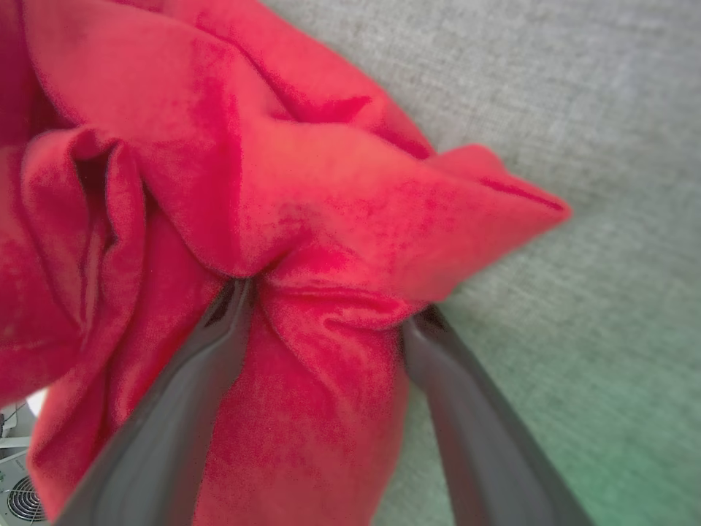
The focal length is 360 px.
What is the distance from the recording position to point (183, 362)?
7.1cm

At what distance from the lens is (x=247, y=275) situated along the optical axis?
9.8cm

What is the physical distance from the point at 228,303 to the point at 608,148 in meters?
0.088

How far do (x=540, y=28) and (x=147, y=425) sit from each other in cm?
10.0

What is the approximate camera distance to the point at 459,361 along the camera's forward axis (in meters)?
0.077

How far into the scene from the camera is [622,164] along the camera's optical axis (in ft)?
0.214

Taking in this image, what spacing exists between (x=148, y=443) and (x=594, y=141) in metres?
0.095

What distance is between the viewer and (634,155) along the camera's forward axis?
64mm

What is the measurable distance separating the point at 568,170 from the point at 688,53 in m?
0.023

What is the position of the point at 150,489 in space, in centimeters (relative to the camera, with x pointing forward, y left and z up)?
(5.2, 3.1, -3.5)

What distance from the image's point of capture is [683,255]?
6.3 cm

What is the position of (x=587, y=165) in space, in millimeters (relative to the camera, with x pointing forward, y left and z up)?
(69, -44, 18)

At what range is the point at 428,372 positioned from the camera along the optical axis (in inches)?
3.14

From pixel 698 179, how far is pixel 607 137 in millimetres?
15

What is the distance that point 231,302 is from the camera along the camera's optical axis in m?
0.090

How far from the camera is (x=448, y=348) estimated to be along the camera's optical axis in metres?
0.080

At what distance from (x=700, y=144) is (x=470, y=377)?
5.4cm

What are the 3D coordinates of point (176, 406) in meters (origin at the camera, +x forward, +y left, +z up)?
(0.064, 0.032, -0.027)
